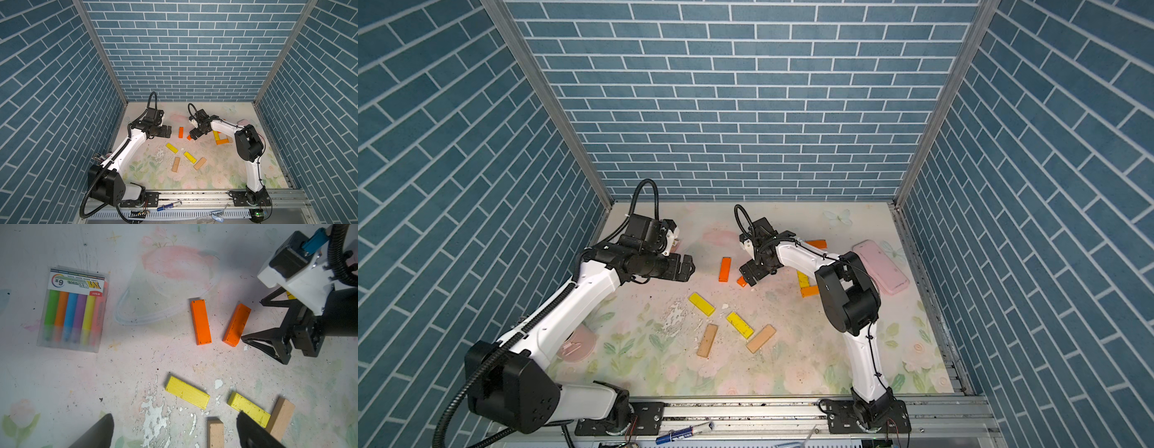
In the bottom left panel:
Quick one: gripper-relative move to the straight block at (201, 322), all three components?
Right 5.4 centimetres; up 0.6 centimetres; forward 18.9 centimetres.
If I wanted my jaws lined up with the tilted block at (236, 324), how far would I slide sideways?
Right 13.2 centimetres.
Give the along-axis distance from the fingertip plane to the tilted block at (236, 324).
19.6 centimetres.
